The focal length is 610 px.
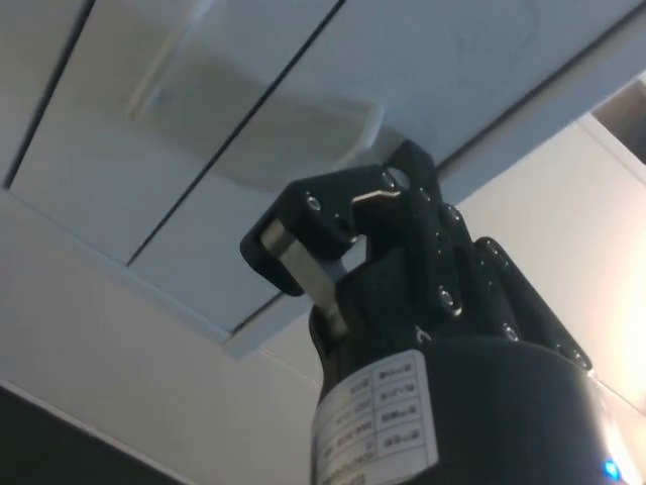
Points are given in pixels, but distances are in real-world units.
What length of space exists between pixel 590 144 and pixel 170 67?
1132 mm

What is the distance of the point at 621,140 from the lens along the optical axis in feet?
4.02

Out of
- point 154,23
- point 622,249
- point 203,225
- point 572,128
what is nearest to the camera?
point 154,23

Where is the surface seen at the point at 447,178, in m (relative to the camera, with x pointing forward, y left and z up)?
(0.265, -0.053, 0.032)

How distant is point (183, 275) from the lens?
14.17 inches

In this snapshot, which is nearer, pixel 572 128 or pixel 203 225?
pixel 203 225

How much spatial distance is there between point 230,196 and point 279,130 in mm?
51

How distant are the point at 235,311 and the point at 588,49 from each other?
238mm

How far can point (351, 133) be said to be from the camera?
0.26 metres

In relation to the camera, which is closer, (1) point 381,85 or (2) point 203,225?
(1) point 381,85

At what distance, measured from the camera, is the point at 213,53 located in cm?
25.4

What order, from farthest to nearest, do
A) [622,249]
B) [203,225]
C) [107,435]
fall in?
[107,435]
[622,249]
[203,225]

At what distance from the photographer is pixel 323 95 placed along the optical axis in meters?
0.26

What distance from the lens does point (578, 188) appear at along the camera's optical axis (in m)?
1.25

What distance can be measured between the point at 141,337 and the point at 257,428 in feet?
1.14

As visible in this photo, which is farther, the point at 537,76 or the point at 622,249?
the point at 622,249

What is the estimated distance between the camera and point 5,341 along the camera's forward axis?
4.327 feet

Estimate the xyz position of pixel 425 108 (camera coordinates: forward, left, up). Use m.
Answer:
(0.248, -0.040, 0.058)

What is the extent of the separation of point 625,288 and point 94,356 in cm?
116.6

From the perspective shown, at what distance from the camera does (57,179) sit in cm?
33.0

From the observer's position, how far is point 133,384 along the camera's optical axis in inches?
54.24

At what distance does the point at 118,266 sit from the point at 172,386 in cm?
108.0

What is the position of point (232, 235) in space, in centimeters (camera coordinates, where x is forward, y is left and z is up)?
(32.5, 4.9, 0.9)
